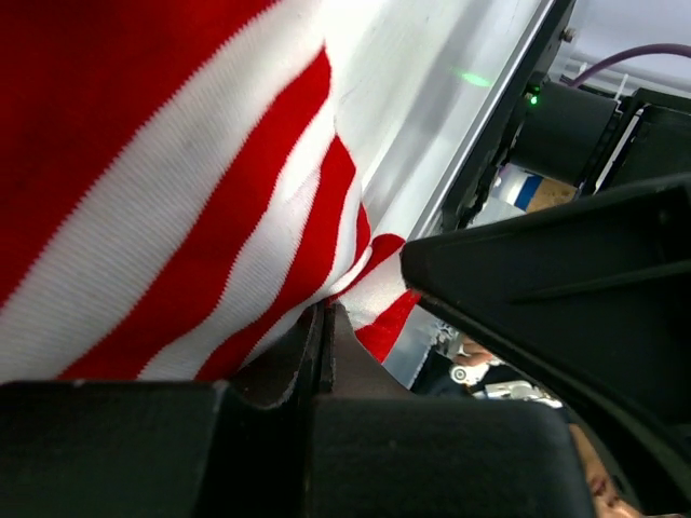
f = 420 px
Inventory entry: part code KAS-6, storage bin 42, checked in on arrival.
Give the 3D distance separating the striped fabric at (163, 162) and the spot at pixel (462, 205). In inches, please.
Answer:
9.9 inches.
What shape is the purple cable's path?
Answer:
A curved arc.
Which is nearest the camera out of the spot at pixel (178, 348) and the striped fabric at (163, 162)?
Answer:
The striped fabric at (163, 162).
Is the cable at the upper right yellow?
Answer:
No, it's purple.
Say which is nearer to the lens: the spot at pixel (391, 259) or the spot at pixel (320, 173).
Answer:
The spot at pixel (320, 173).
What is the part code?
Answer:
The part code is KAS-6.
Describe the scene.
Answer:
Black gripper fingers are pinching a piece of red and white cloth above a pale, shiny surface. Black equipment with a small green light and a purple cable is at the upper right. Part of a person is visible at the lower right.
